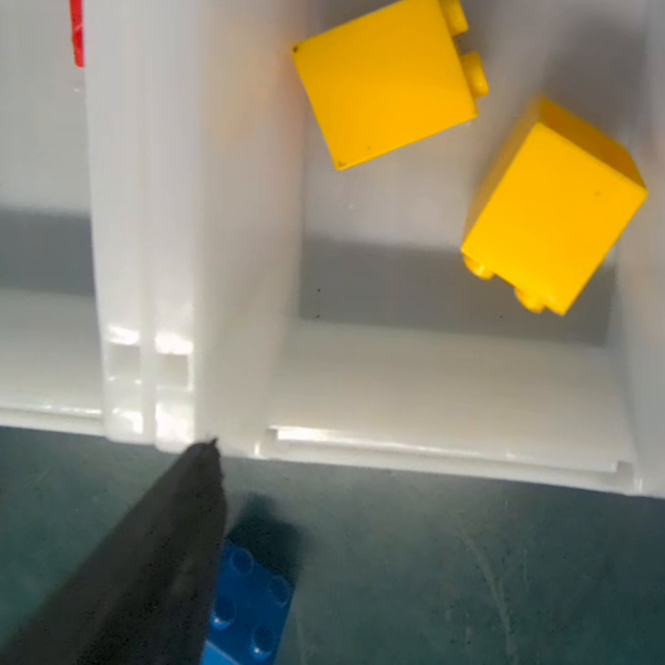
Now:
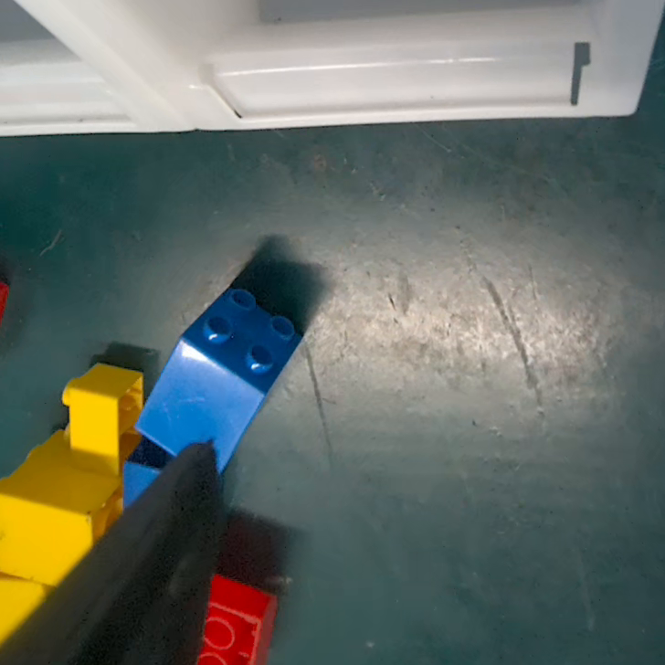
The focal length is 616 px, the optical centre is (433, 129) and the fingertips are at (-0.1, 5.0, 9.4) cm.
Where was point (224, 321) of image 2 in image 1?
[228, 600]
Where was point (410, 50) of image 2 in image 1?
[467, 444]
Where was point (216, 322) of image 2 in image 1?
[222, 604]
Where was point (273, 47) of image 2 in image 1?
[333, 413]
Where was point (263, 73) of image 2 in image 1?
[323, 440]
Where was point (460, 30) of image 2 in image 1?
[515, 433]
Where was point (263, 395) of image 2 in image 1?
out of view
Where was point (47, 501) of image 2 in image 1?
out of view
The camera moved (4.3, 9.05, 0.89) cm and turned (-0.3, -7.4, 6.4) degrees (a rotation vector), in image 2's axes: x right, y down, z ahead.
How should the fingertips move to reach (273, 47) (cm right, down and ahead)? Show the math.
In image 1: (333, 413)
Lens distortion: small
Without the rotation = (333, 413) rotated by (0.3, 7.4, -6.4) degrees = (445, 411)
Parallax in y = 411 − 47 = 364 px
Pixels from centre = 411 − 129 = 282 px
Depth = (focal length × move down − pixels from centre × move ahead) / parallax = (616 × 9.05 − 282 × 0.89) / 364 = (5574.8 − 250.98) / 364 = 5323.82 / 364 = 14.6 cm
Right of the camera = (x − centre x) × depth / focal length = (273 − 433) × 14.6 / 616 = -3.8 cm
Down from the camera = (y − centre y) × depth / focal length = (47 − 129) × 14.6 / 616 = -1.9 cm
From the fingertips = (right, down, depth) − fingertips = (-3.8, -1.9, 14.6) − (-0.1, 5.0, 9.4) = (-3.7, -6.9, 5.2) cm
Is that point where the fingertips would close? no
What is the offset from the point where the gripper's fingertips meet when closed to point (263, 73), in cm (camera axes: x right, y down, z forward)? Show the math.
In image 1: (323, 440)
Lens distortion: small
Without the rotation = (323, 440) rotated by (0.3, 7.4, -6.4) degrees = (438, 438)
Parallax in y = 438 − 73 = 365 px
Pixels from centre = 438 − 129 = 309 px
Depth = (focal length × move down − pixels from centre × move ahead) / parallax = (616 × 9.05 − 309 × 0.89) / 365 = (5574.8 − 275.01) / 365 = 5299.79 / 365 = 14.5 cm
Right of the camera = (x − centre x) × depth / focal length = (263 − 433) × 14.5 / 616 = -4.0 cm
Down from the camera = (y − centre y) × depth / focal length = (73 − 129) × 14.5 / 616 = -1.3 cm
From the fingertips = (right, down, depth) − fingertips = (-4.0, -1.3, 14.5) − (-0.1, 5.0, 9.4) = (-3.9, -6.3, 5.1) cm
Is that point where the fingertips would close? no
